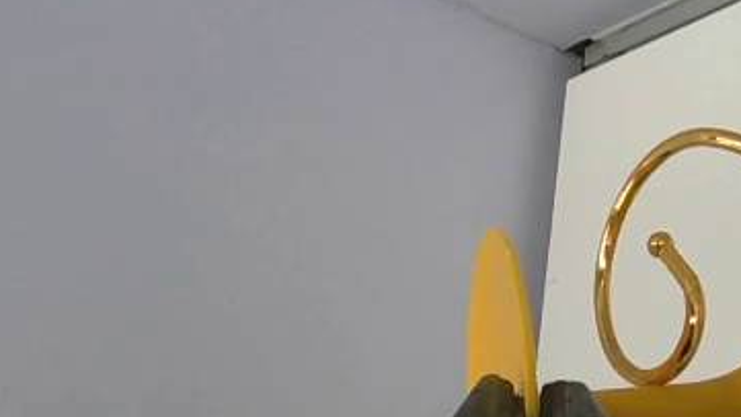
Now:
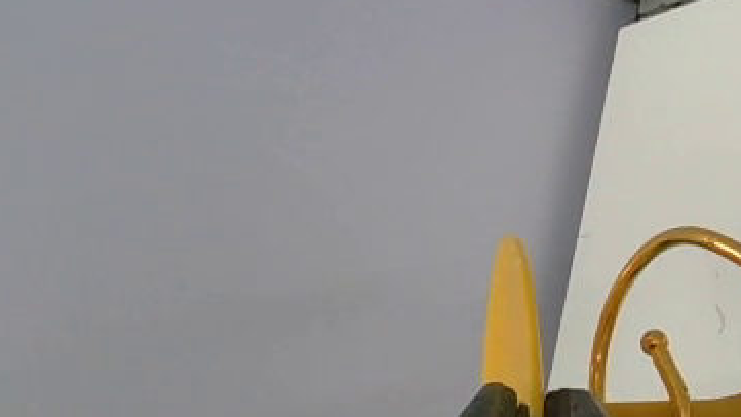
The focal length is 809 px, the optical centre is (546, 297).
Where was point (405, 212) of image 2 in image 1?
[373, 271]
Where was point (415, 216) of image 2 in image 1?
[383, 274]
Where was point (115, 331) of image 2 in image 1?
[88, 410]
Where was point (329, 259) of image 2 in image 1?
[300, 322]
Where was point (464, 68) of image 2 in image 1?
[421, 127]
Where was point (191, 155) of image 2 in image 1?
[156, 228]
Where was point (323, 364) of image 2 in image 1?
out of view
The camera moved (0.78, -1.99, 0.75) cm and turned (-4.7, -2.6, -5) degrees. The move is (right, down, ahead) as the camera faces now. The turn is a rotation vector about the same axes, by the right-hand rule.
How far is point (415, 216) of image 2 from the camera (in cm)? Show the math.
In image 1: (383, 274)
Lens distortion: small
Corrected for the turn = (383, 274) rotated by (4.7, 2.6, 5) degrees = (425, 195)
Disparity in y = 195 − 216 = -21 px
Pixels from centre = 195 − 297 = -102 px
Depth = (focal length × move down − pixels from centre × move ahead) ÷ disparity = (809 × (-1.99) − (-102) × 0.75) ÷ (-21) = (-1609.91 − (-76.5)) ÷ (-21) = -1533.41 ÷ (-21) = 73.0 cm
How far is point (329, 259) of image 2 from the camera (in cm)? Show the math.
In image 1: (300, 322)
Lens distortion: small
Corrected for the turn = (300, 322) rotated by (4.7, 2.6, 5) degrees = (341, 236)
Disparity in y = 236 − 259 = -23 px
Pixels from centre = 236 − 297 = -61 px
Depth = (focal length × move down − pixels from centre × move ahead) ÷ disparity = (809 × (-1.99) − (-61) × 0.75) ÷ (-23) = (-1609.91 − (-45.75)) ÷ (-23) = -1564.16 ÷ (-23) = 68.0 cm
